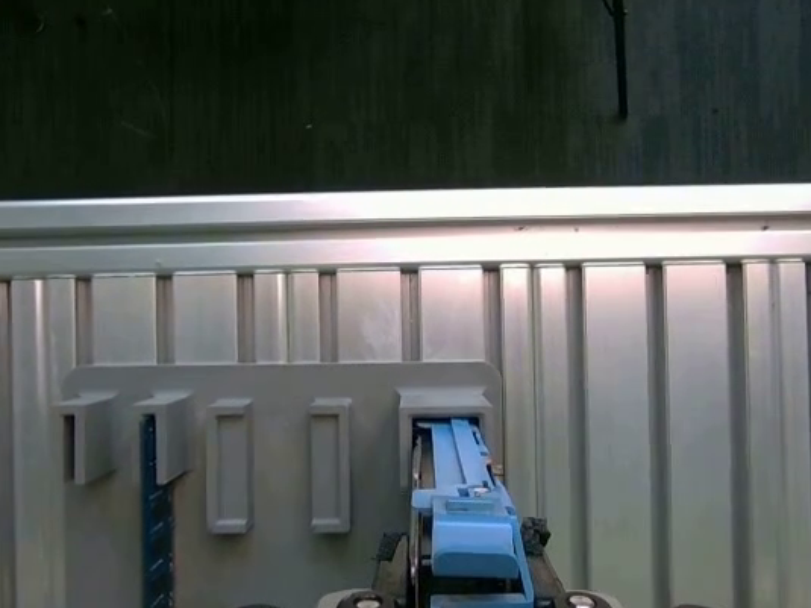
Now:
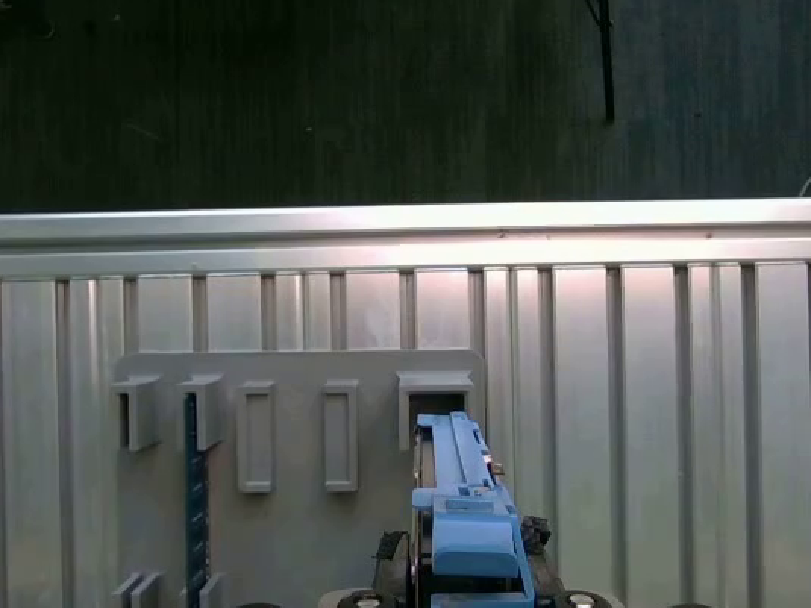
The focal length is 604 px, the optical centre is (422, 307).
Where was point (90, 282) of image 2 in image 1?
[36, 282]
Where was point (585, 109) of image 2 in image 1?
[597, 105]
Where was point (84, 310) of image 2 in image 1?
[28, 315]
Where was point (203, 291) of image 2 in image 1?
[169, 293]
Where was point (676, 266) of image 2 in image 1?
[729, 262]
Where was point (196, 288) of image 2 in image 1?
[161, 289]
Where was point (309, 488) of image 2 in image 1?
[293, 529]
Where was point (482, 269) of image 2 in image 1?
[499, 266]
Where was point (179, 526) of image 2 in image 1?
[139, 573]
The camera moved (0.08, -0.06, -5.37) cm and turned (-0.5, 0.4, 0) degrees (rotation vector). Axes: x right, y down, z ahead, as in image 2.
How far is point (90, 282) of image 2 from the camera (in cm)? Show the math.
Same point in image 1: (36, 282)
Lens distortion: small
With the camera's turn undone = (36, 282) rotated by (0.5, -0.4, 0) degrees = (30, 277)
Parallax in x = 30 - 90 = -60 px
Pixels from centre = 30 - 422 = -392 px
Depth = (focal length * move right - pixels from centre * move ahead) / parallax = (604 * 0.08 - (-392) * (-5.37)) / (-60) = (48.32 - 2105.04) / (-60) = -2056.72 / (-60) = 34.3 cm
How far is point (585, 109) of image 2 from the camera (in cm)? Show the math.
Same point in image 1: (597, 105)
Lens distortion: small
With the camera's turn undone = (597, 105) rotated by (0.5, -0.4, 0) degrees = (593, 100)
Parallax in y = 100 - 109 = -9 px, too small to triangulate
Depth by eye ~ 116.7 cm
